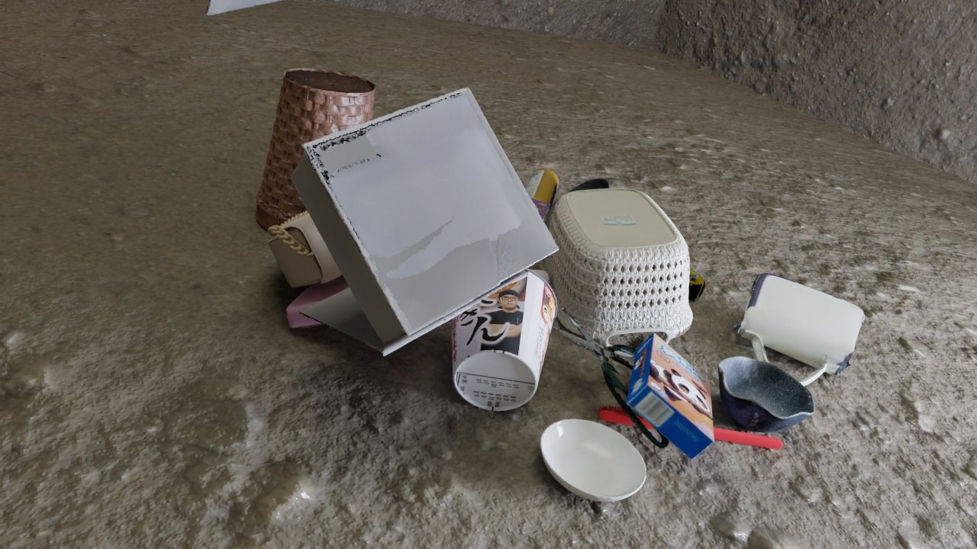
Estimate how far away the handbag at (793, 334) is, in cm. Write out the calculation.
Edge pixels: (744, 310), (853, 352)
Actual span across the view ≈ 16.0 cm
Span in the image = √((853 − 744)² + (352 − 310)²) = 117 px
Focal length ≈ 700 px
Depth = focal length × actual span / span in the image = 700 × 16.0 / 117 = 95.7 cm
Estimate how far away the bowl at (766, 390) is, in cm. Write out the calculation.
Edge pixels: (720, 397), (812, 397)
Actual span across the view ≈ 10.7 cm
Span in the image = 812 − 720 = 92 px
Depth = focal length × actual span / span in the image = 700 × 10.7 / 92 = 81.4 cm
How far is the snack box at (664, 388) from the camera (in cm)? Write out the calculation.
Edge pixels: (633, 363), (714, 435)
Actual span across the view ≈ 11.7 cm
Span in the image = √((714 − 633)² + (435 − 363)²) = 108 px
Depth = focal length × actual span / span in the image = 700 × 11.7 / 108 = 75.8 cm
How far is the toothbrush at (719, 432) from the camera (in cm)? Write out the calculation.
Edge pixels: (599, 412), (783, 444)
Actual span across the view ≈ 20.6 cm
Span in the image = √((783 − 599)² + (444 − 412)²) = 187 px
Depth = focal length × actual span / span in the image = 700 × 20.6 / 187 = 77.1 cm
